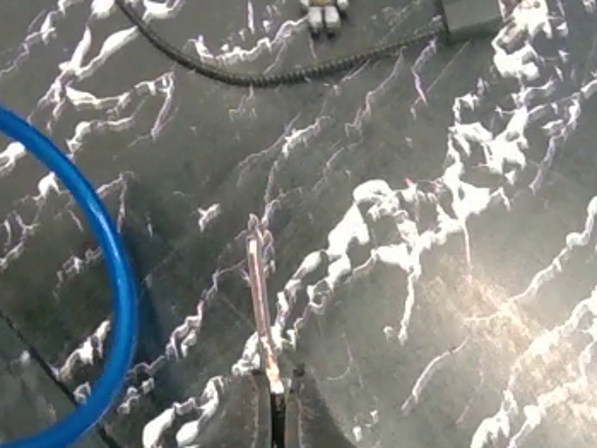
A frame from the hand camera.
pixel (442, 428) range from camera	0.39 m
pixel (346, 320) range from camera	0.41 m
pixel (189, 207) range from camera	0.45 m
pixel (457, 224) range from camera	0.42 m
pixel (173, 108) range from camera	0.46 m
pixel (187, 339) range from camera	0.43 m
